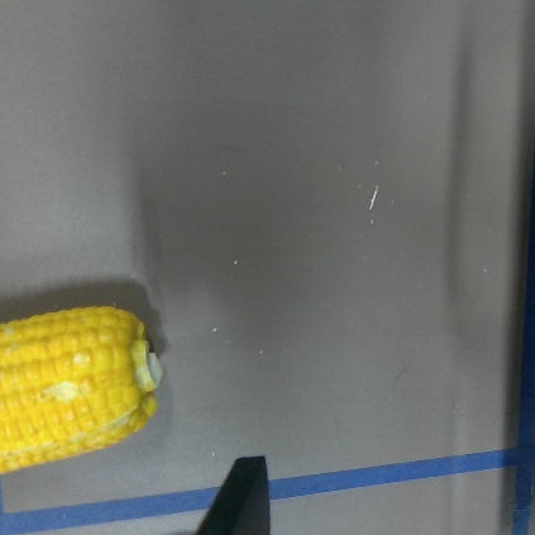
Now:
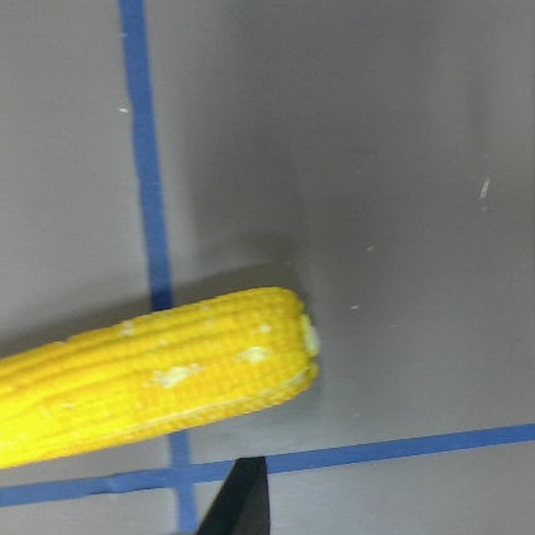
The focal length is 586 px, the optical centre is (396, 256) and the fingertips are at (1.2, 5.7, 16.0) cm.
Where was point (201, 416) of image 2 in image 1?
out of view
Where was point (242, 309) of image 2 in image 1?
[55, 334]
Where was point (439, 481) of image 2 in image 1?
[309, 526]
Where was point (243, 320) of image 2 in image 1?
[54, 348]
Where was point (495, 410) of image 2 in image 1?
[376, 447]
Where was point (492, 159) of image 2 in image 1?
[383, 166]
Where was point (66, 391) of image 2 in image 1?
out of view
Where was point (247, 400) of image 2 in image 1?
[54, 446]
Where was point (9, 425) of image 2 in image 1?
out of view
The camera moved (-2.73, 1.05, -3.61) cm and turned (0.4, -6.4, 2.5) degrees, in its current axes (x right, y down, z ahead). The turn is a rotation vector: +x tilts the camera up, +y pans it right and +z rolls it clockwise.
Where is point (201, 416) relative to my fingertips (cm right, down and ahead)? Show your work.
Match in image 1: out of view, so can't triangulate
Estimated depth ≈ 24.7 cm
Right of the camera = (x − centre x) × depth / focal length = (201 − 396) × 24.7 / 586 = -8.2 cm
Down from the camera = (y − centre y) × depth / focal length = (416 − 256) × 24.7 / 586 = 6.7 cm
From the fingertips = (right, down, depth) − fingertips = (-8.2, 6.7, 24.7) − (1.2, 5.7, 16.0) = (-9.4, 1.0, 8.7) cm
Would the fingertips close on that exact spot? no
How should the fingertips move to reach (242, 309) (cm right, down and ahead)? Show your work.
Match in image 1: (55, 334)
Lens distortion: small
Without the rotation = (55, 334) rotated by (-0.4, 6.4, -2.5) degrees = (141, 346)
Shift in x = 141 − 242 = -101 px
Pixels from centre = 141 − 396 = -255 px
Depth = (focal length × move right − pixels from centre × move ahead) / shift = (586 × (-2.73) − (-255) × (-3.61)) / (-101) = (-1599.78 − 920.55) / (-101) = -2520.33 / (-101) = 25.0 cm
Right of the camera = (x − centre x) × depth / focal length = (242 − 396) × 25.0 / 586 = -6.6 cm
Down from the camera = (y − centre y) × depth / focal length = (309 − 256) × 25.0 / 586 = 2.3 cm
From the fingertips = (right, down, depth) − fingertips = (-6.6, 2.3, 25.0) − (1.2, 5.7, 16.0) = (-7.8, -3.4, 9.0) cm
Would the fingertips close on that exact spot? no
